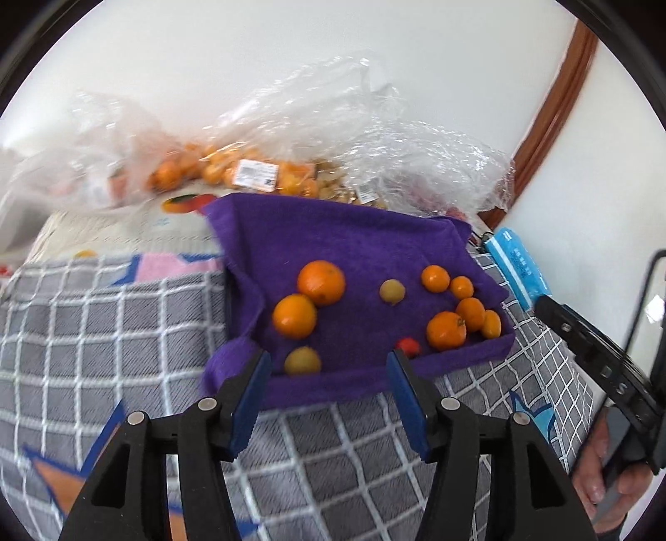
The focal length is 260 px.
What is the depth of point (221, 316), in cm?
20.0
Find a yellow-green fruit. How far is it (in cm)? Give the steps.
Position in the image: (304, 359)
Endpoints: (284, 362), (319, 358)
Size in pixels = √((319 - 284)² + (362 - 358)²) = 35 px
True size ≈ 2.5 cm
Distance from the camera = focal length × true size / size in pixels = 260 × 2.5 / 35 = 18.6 cm
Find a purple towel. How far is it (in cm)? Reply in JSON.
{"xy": [269, 237], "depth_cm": 26.4}
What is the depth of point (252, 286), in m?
0.198
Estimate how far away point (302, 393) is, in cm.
15.9
